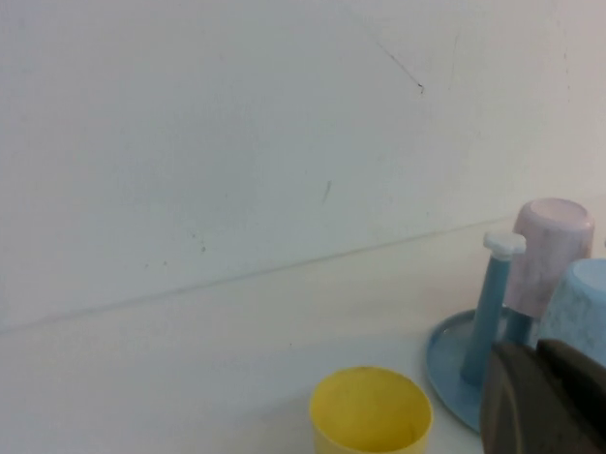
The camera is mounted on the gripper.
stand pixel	(451,352)
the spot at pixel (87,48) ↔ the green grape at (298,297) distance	can't see any green grape
